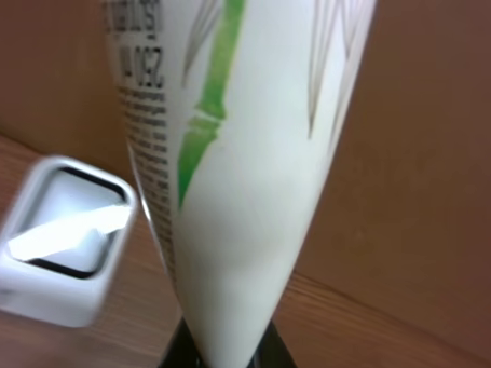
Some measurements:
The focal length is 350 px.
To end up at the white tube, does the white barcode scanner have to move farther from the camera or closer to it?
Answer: closer
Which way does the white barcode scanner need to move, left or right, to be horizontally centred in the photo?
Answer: right
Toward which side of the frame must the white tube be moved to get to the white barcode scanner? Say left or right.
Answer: left
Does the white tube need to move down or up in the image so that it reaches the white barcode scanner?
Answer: down
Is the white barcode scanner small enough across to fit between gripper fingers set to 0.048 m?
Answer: no
